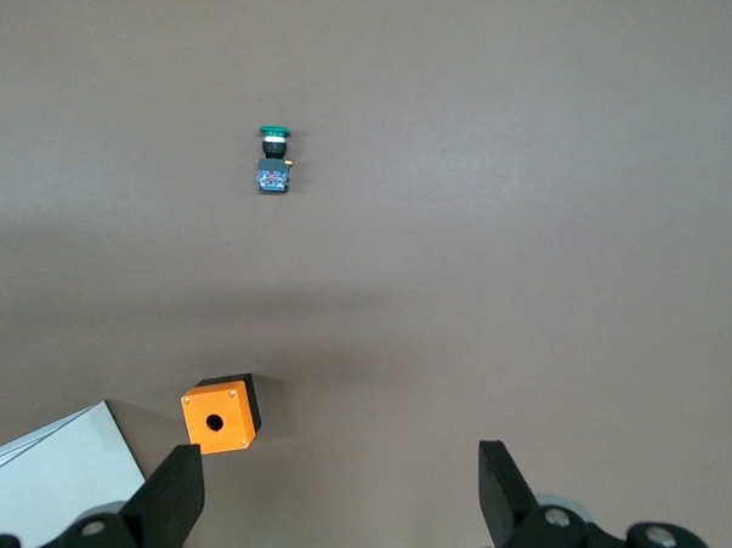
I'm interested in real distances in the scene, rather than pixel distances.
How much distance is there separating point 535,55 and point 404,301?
343mm

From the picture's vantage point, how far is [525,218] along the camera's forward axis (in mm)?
591

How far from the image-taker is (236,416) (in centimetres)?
57.7

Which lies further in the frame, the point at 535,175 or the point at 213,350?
the point at 213,350

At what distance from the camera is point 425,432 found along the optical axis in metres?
0.633

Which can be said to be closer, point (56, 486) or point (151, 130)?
point (56, 486)

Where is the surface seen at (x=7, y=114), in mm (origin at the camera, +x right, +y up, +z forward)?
(-463, 206, 610)

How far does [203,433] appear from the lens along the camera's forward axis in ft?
1.909

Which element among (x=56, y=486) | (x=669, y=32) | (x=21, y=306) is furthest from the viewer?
(x=21, y=306)

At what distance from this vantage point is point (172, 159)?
23.89 inches

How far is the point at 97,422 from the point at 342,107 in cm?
51.8

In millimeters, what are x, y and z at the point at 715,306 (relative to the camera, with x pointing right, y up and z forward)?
(448, -41, 591)

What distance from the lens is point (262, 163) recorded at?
574 mm

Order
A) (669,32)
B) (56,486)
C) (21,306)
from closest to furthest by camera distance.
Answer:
(56,486), (669,32), (21,306)

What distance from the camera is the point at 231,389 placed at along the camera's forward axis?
57.6 cm

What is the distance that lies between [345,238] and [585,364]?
1.166 feet

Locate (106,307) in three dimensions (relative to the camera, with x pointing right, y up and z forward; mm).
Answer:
(-351, -45, 635)

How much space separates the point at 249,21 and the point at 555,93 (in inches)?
15.22

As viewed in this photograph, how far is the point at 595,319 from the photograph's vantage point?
60.2 centimetres

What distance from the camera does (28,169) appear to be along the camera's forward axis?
617 mm

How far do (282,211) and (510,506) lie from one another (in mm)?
533

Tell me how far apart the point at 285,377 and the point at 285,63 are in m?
0.405

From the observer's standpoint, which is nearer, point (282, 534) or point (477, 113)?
point (477, 113)
